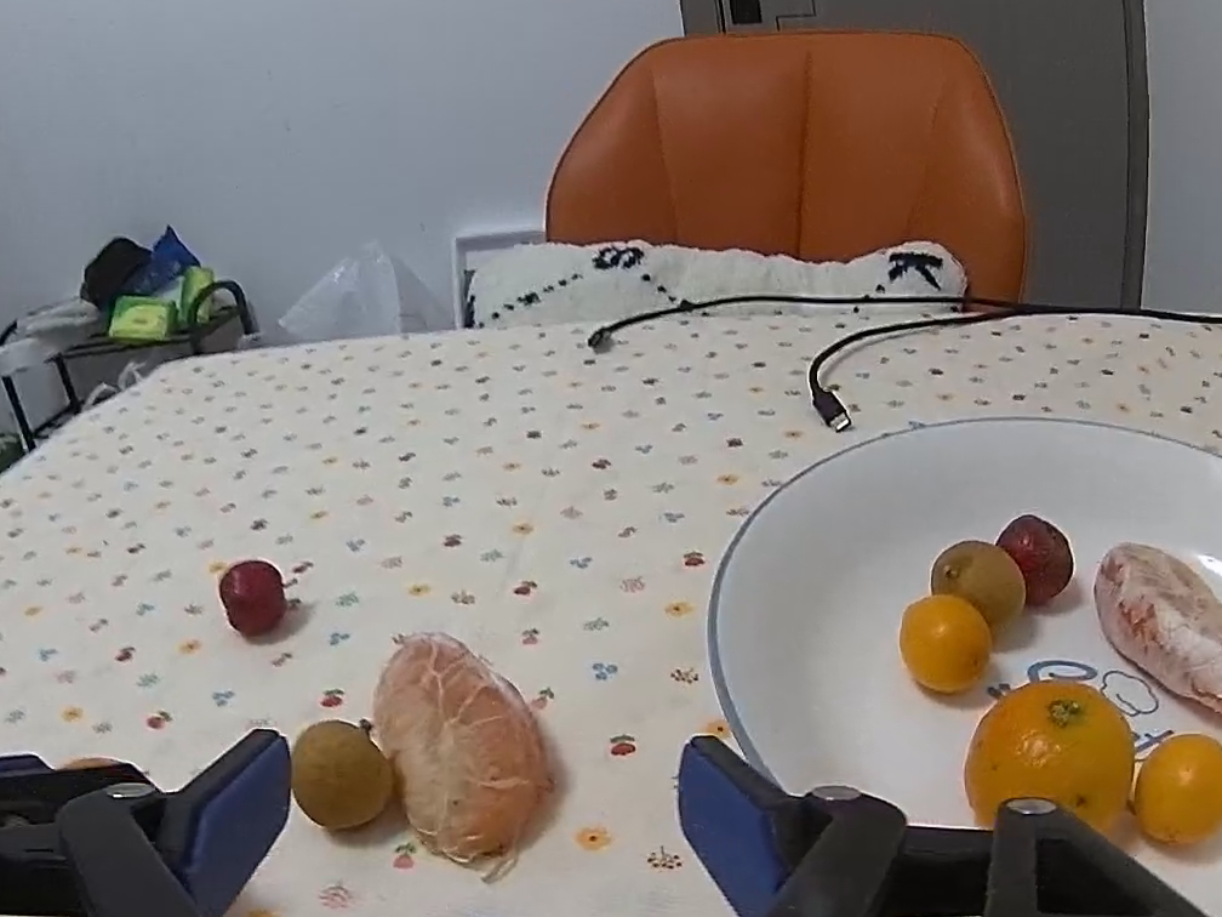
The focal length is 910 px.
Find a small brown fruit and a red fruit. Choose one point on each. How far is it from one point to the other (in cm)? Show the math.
Small brown fruit: pixel (342, 775), depth ~ 20.4 cm
Red fruit: pixel (253, 596), depth ~ 28.6 cm
Difference in the image plane ~ 5.5 cm
Depth difference = 28.6 - 20.4 = 8.2 cm
Straight-line distance = sqrt(difference in the image plane**2 + depth difference**2) = sqrt(5.5**2 + 8.2**2) = 9.9 cm
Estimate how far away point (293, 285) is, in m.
1.864
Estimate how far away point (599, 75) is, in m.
1.483
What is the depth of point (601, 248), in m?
0.804
